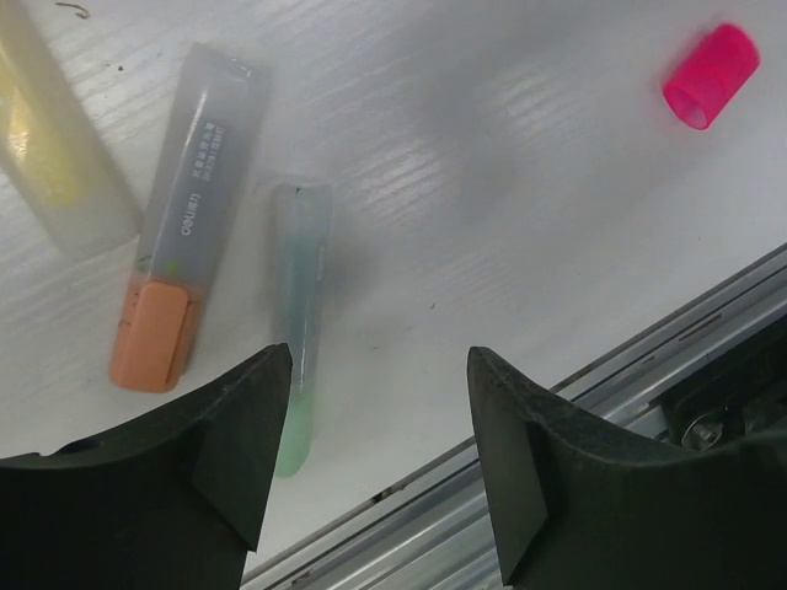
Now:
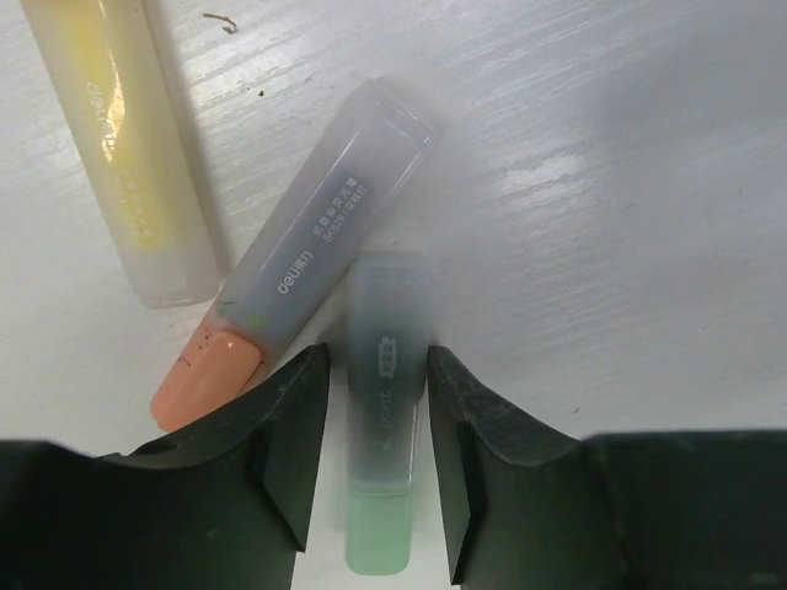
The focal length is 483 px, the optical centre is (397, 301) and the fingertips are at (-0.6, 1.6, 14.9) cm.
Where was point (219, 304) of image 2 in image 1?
[138, 261]
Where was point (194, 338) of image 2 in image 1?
[127, 299]
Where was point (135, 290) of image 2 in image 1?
[57, 244]
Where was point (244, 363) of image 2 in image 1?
[175, 306]
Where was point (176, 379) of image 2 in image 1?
[122, 341]
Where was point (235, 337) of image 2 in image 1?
[160, 285]
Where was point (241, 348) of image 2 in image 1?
[168, 293]
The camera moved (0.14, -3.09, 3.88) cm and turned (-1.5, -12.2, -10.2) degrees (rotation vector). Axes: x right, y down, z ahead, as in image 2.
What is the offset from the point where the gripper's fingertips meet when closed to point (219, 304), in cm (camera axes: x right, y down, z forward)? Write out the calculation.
Same point in image 1: (138, 261)
Lens distortion: small
With the camera's turn undone = (138, 261) rotated by (1.5, 12.2, 10.2) degrees = (268, 219)
Shift in y = 219 − 304 = -85 px
Pixels from centre = 219 − 301 = -82 px
Depth = (focal length × move down − pixels from centre × move ahead) ÷ shift = (483 × (-3.09) − (-82) × 3.88) ÷ (-85) = (-1492.47 − (-318.16)) ÷ (-85) = -1174.31 ÷ (-85) = 13.8 cm
Right of the camera = (x − centre x) × depth ÷ focal length = (219 − 397) × 13.8 ÷ 483 = -5.1 cm
Down from the camera = (y − centre y) × depth ÷ focal length = (304 − 301) × 13.8 ÷ 483 = 0.1 cm
Offset = (right, down, depth) − fingertips = (-5.1, 0.1, 13.8) − (-0.6, 1.6, 14.9) = (-4.5, -1.5, -1.1) cm
If I closed now, would that point be between the fingertips? no
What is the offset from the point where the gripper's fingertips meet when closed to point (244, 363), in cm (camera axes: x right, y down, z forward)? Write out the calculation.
Same point in image 1: (175, 306)
Lens distortion: small
With the camera's turn undone = (175, 306) rotated by (1.5, 12.2, 10.2) degrees = (293, 266)
Shift in y = 266 − 363 = -97 px
Pixels from centre = 266 − 301 = -35 px
Depth = (focal length × move down − pixels from centre × move ahead) ÷ shift = (483 × (-3.09) − (-35) × 3.88) ÷ (-97) = (-1492.47 − (-135.8)) ÷ (-97) = -1356.67 ÷ (-97) = 14.0 cm
Right of the camera = (x − centre x) × depth ÷ focal length = (244 − 397) × 14.0 ÷ 483 = -4.4 cm
Down from the camera = (y − centre y) × depth ÷ focal length = (363 − 301) × 14.0 ÷ 483 = 1.8 cm
Offset = (right, down, depth) − fingertips = (-4.4, 1.8, 14.0) − (-0.6, 1.6, 14.9) = (-3.8, 0.2, -0.9) cm
If I closed now, would that point be between the fingertips? maybe
